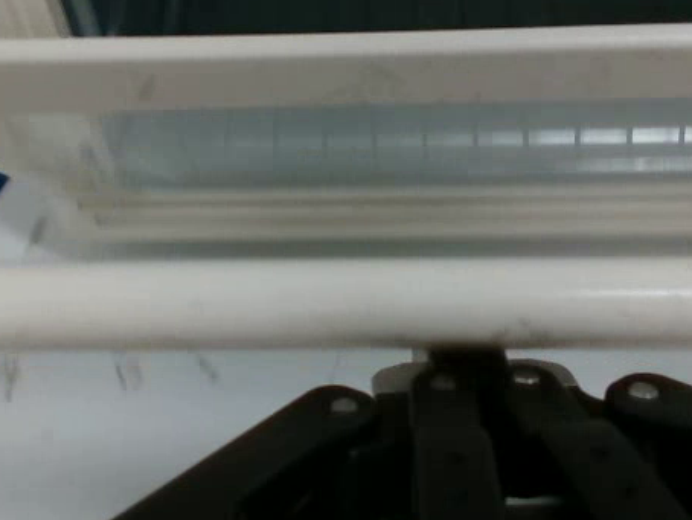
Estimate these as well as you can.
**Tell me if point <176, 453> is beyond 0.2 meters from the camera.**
Yes

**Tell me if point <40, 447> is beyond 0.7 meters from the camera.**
No

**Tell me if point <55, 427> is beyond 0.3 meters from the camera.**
Yes

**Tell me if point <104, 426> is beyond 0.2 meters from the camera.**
Yes

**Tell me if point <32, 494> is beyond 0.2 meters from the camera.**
Yes

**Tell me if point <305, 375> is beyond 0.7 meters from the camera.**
No

